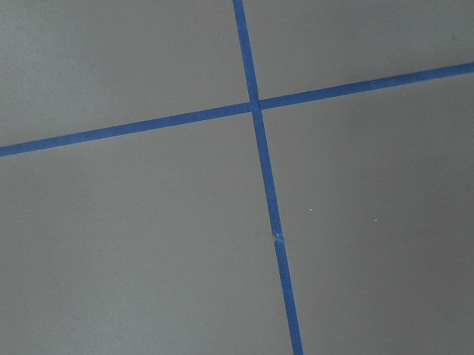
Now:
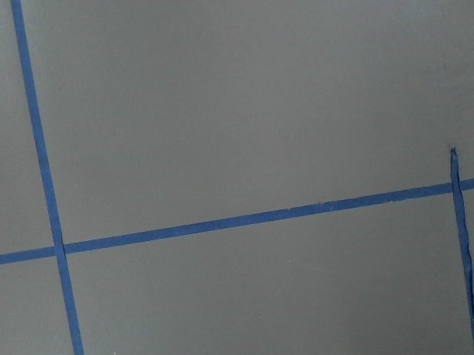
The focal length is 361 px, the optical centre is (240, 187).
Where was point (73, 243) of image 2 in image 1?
[267, 99]
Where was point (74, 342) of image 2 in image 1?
[268, 200]
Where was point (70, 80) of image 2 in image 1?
out of view
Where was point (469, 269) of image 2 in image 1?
out of view
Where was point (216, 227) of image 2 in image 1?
[414, 80]
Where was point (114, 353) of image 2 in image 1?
[308, 210]
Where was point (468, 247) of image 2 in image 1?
out of view
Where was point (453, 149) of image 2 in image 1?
out of view
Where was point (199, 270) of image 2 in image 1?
[397, 124]
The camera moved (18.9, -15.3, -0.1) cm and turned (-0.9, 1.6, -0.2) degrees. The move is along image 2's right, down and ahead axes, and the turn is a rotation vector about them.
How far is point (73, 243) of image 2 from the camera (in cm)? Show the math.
In image 1: (267, 99)
Lens distortion: small
Corrected for the turn = (267, 99) rotated by (0.9, -1.6, 0.2) degrees = (257, 93)
Disparity in x = 257 - 73 = 184 px
Pixels from centre = 257 - 240 = 17 px
Depth = (focal length * move right - pixels from centre * move ahead) / disparity = (361 * 18.9 - 17 * (-0.1)) / 184 = (6822.9 - (-1.7)) / 184 = 6824.6 / 184 = 37.1 cm
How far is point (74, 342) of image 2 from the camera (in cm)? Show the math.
In image 1: (268, 200)
Lens distortion: small
Corrected for the turn = (268, 200) rotated by (0.9, -1.6, 0.2) degrees = (258, 194)
Disparity in x = 258 - 74 = 184 px
Pixels from centre = 258 - 240 = 18 px
Depth = (focal length * move right - pixels from centre * move ahead) / disparity = (361 * 18.9 - 18 * (-0.1)) / 184 = (6822.9 - (-1.8)) / 184 = 6824.7 / 184 = 37.1 cm
